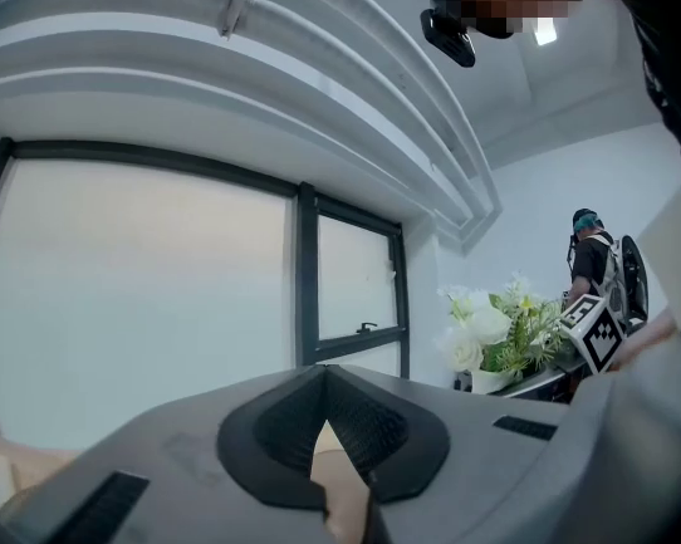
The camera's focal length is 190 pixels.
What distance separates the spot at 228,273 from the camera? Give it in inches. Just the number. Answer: 27.5
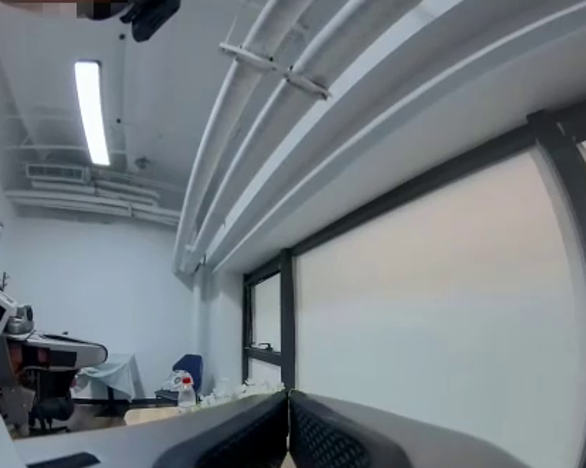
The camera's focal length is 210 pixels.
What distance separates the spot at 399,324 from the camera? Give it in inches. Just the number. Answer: 31.7
